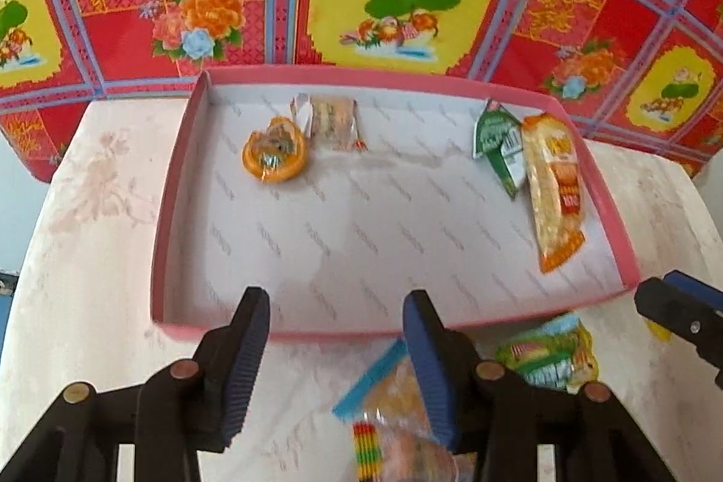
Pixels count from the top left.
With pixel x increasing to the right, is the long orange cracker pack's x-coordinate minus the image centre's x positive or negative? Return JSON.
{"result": "positive"}
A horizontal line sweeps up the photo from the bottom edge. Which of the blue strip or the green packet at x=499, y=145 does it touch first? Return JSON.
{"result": "the blue strip"}
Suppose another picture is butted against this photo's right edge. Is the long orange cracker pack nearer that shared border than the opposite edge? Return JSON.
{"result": "yes"}
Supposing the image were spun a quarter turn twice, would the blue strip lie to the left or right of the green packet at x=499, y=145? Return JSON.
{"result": "right"}
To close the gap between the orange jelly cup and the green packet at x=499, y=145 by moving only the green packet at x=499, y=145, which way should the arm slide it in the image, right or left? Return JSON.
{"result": "left"}
